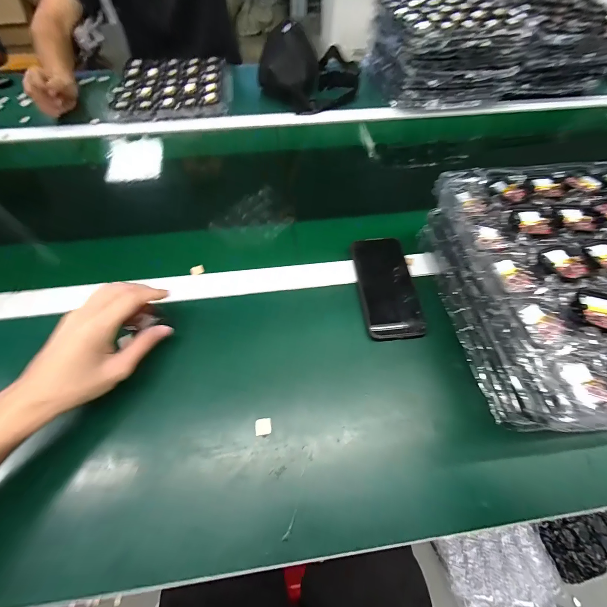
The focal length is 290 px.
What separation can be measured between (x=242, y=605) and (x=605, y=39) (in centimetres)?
125.2

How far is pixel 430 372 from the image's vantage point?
0.375 m

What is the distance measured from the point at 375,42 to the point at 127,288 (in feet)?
2.910

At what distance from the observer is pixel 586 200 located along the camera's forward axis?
34.6cm

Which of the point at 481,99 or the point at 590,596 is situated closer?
the point at 481,99

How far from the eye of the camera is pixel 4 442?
10.03 inches

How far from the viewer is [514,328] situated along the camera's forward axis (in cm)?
26.8

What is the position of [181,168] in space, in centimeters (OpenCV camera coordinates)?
(-47.7, -52.7, 112.7)

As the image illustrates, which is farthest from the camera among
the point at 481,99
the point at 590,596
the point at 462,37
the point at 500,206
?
the point at 590,596

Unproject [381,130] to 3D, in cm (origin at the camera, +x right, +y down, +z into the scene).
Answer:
(22.0, -48.8, 81.4)

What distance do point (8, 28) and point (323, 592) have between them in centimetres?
164.9

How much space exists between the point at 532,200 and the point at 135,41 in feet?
3.619

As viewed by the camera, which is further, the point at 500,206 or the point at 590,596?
the point at 590,596

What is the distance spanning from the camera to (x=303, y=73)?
2.077 ft

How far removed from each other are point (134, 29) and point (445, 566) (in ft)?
5.654

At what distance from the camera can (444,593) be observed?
2.580 feet

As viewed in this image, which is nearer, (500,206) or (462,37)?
(500,206)

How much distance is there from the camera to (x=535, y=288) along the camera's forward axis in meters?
0.285

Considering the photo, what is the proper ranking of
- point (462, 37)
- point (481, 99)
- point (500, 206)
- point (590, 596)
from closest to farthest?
point (500, 206) < point (462, 37) < point (481, 99) < point (590, 596)

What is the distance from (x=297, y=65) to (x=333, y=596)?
0.948 m

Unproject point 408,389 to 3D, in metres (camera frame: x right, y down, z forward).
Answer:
(0.138, 0.114, 0.379)

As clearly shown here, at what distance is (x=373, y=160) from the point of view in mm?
881

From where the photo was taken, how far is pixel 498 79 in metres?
0.648
